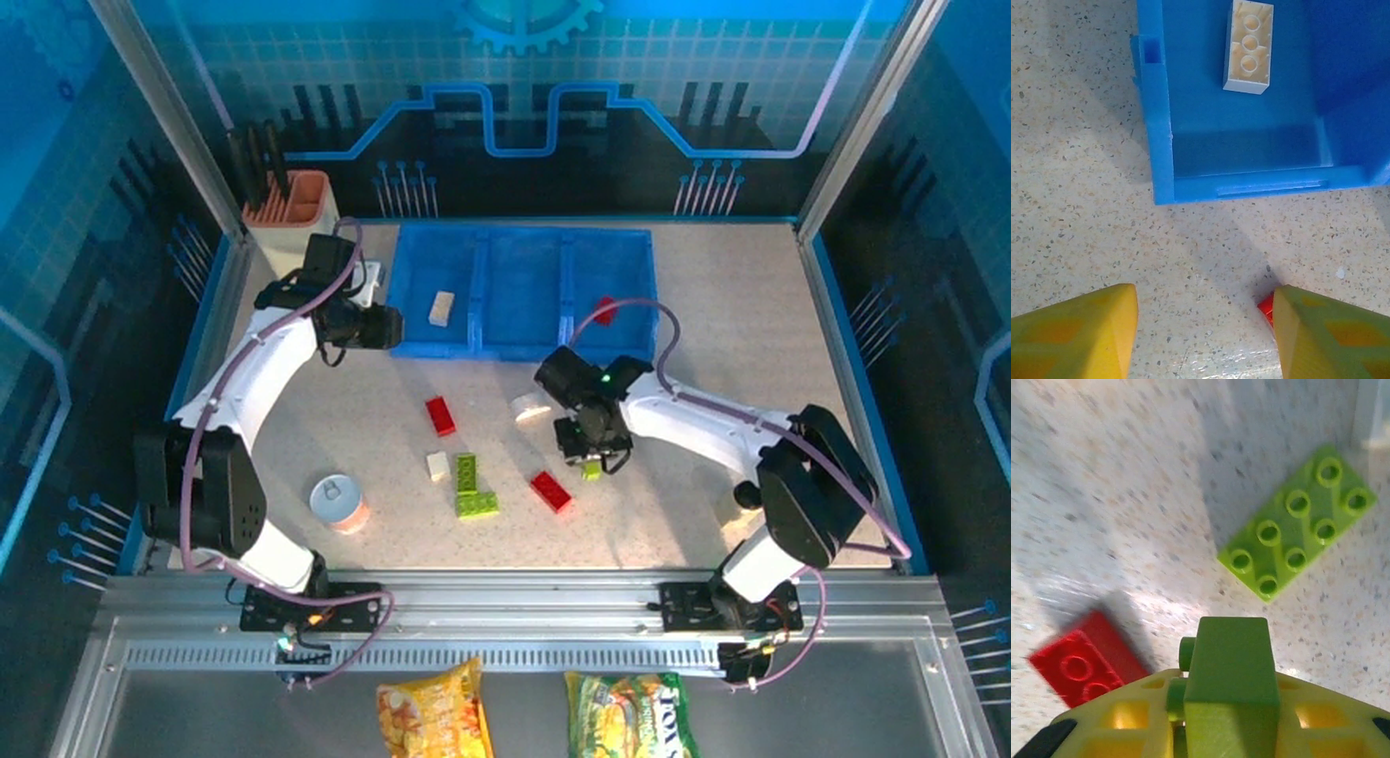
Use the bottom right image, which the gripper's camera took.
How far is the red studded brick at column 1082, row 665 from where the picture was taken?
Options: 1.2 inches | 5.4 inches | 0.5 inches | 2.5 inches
5.4 inches
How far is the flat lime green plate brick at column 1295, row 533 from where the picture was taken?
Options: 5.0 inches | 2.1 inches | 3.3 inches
5.0 inches
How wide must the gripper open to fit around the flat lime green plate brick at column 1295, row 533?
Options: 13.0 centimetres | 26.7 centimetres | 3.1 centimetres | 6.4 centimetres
3.1 centimetres
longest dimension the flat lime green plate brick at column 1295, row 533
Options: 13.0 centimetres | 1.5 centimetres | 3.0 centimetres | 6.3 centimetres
6.3 centimetres
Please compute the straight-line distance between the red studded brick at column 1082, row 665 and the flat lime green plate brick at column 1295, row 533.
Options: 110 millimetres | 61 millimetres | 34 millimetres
110 millimetres
